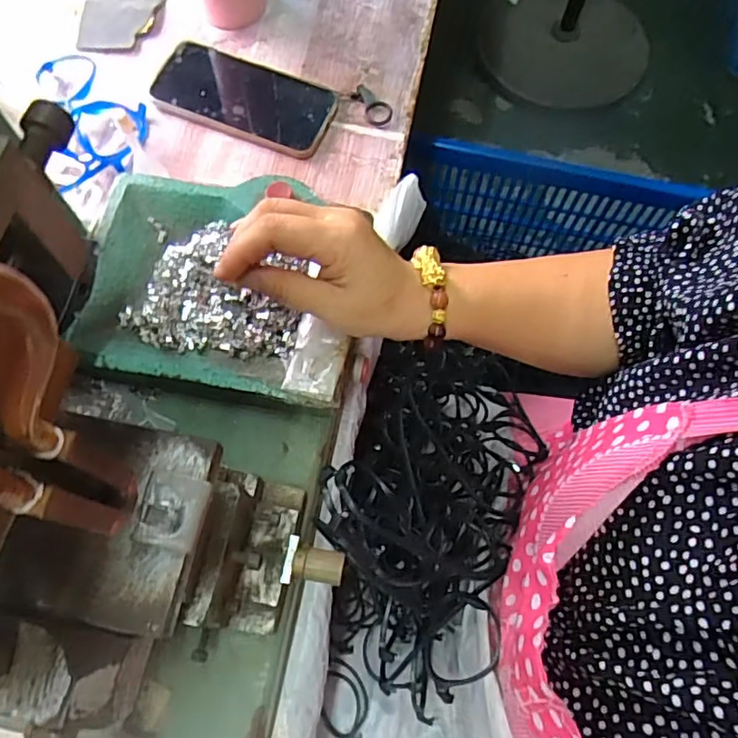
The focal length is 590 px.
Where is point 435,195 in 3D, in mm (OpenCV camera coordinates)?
(119, -309, 1049)

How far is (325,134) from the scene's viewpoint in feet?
1.75

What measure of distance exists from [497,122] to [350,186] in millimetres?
1174

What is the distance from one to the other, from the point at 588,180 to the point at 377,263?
72.9 centimetres

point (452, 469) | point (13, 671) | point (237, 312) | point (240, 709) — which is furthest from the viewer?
point (452, 469)

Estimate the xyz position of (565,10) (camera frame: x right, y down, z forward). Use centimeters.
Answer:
(50.5, -92.2, 151.5)

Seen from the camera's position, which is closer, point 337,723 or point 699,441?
point 699,441

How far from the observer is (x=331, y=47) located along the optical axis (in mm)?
571

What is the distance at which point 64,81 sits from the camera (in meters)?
0.54

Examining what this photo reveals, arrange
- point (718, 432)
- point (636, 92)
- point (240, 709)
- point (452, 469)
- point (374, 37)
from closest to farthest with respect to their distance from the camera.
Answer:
point (718, 432), point (240, 709), point (452, 469), point (374, 37), point (636, 92)

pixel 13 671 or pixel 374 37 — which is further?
pixel 374 37

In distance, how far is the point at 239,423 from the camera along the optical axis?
393mm

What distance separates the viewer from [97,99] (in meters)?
0.53

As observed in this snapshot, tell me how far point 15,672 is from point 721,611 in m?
0.26

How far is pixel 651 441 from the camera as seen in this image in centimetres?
29.0

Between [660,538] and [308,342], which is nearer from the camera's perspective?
[660,538]

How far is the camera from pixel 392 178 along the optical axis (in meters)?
0.52

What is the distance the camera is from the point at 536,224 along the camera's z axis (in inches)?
42.89

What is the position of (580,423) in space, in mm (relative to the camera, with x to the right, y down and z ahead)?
(151, 39, 420)

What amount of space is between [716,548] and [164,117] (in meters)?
0.53

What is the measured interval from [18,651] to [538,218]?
1033mm

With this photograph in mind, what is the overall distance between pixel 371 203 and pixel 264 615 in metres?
0.34

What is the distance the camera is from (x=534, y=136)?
4.983 ft
